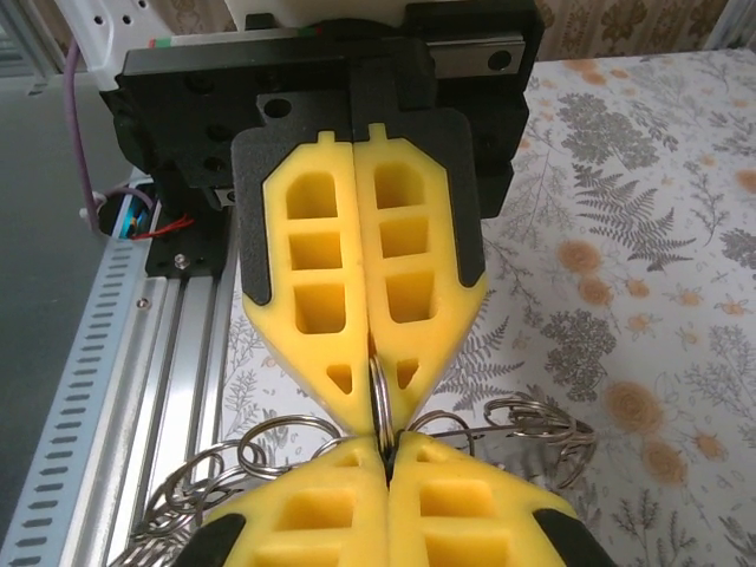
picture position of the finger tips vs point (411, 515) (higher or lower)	higher
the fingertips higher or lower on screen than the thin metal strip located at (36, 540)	higher
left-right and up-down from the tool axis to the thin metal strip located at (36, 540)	left by 225 millimeters; down by 205 millimeters
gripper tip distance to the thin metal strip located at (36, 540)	331 millimeters
